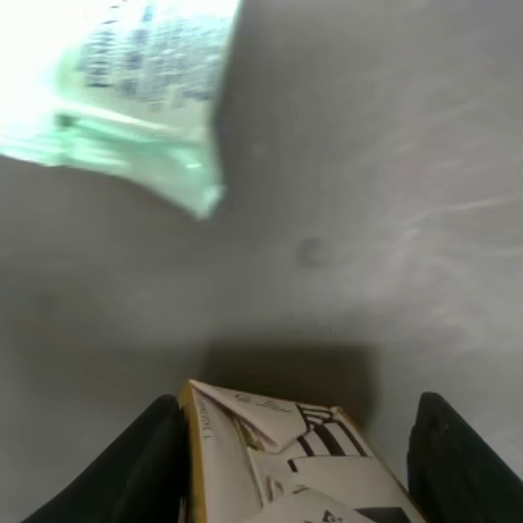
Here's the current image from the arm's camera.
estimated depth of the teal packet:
99 millimetres
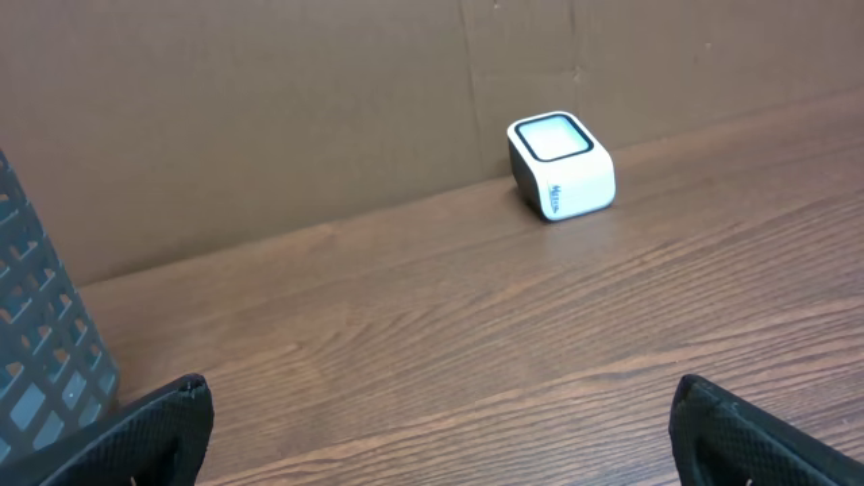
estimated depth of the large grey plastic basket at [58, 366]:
246 millimetres
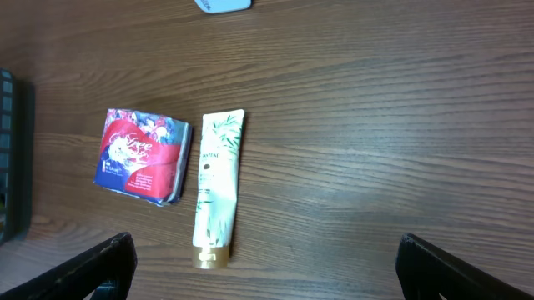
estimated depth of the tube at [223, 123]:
382 millimetres
